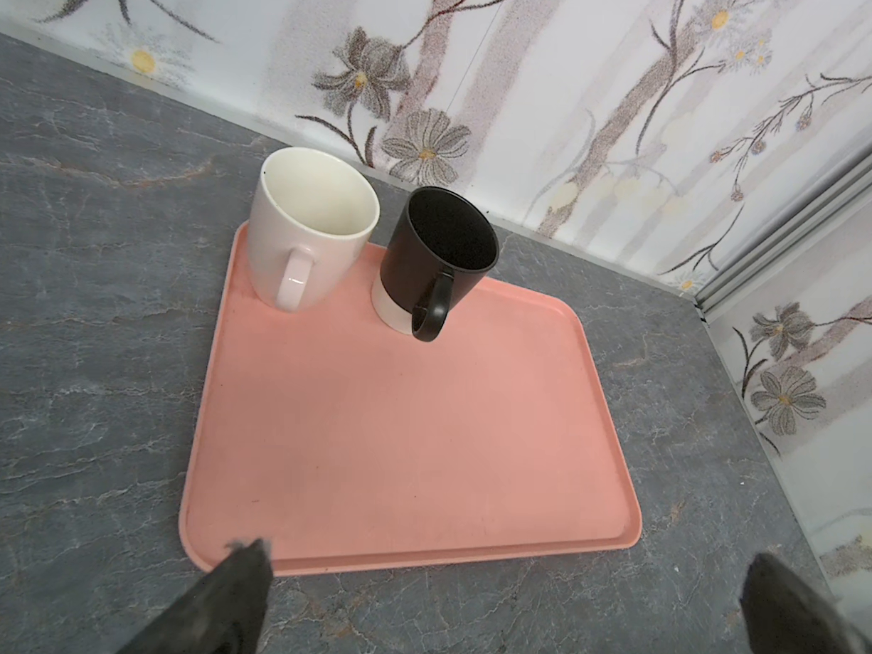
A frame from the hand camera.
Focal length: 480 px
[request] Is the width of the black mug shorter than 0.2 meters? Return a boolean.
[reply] True
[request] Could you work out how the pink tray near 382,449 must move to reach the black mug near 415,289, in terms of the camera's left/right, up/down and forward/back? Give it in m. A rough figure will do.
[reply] Right by 0.02 meters, up by 0.11 meters, forward by 0.03 meters
